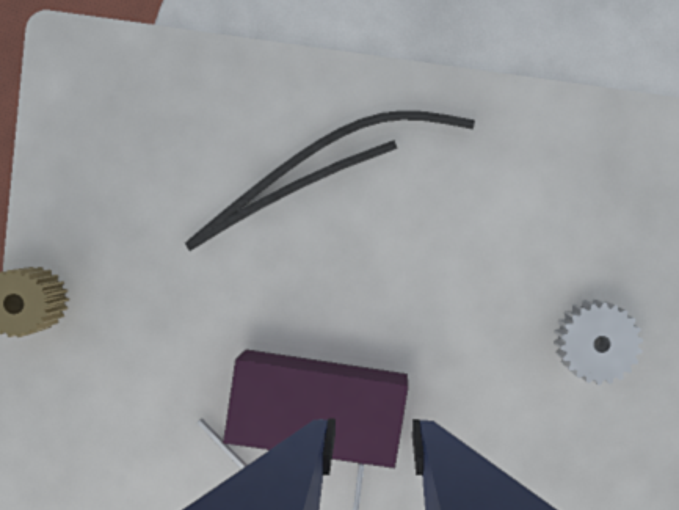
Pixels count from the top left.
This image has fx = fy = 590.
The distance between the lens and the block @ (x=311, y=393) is 32 cm.
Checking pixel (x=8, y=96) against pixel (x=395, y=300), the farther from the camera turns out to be pixel (x=8, y=96).
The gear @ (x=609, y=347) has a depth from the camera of 31 cm.
